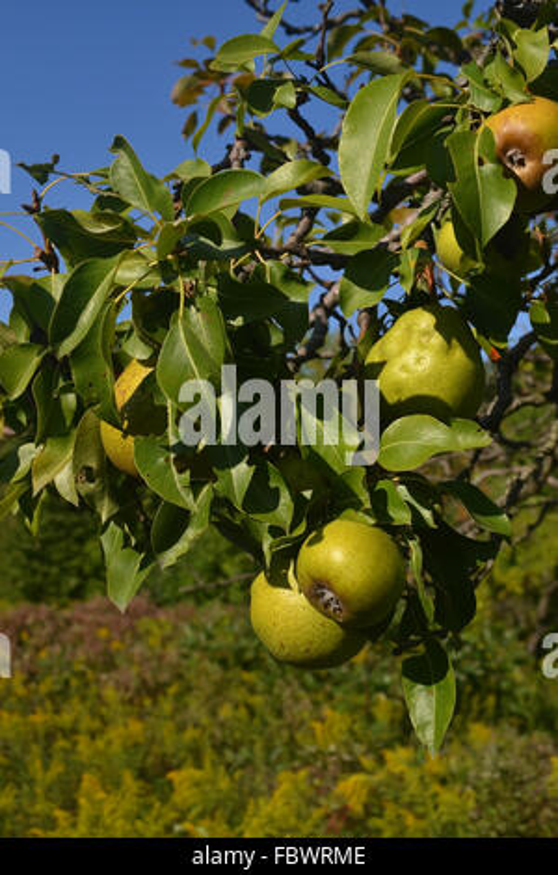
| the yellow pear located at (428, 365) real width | 6.7cm |
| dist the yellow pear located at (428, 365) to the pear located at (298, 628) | 16.6cm |
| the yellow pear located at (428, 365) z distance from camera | 70.2cm |
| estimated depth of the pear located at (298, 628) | 70.7cm |
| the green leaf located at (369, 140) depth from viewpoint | 65.5cm |
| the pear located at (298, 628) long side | 6.6cm |
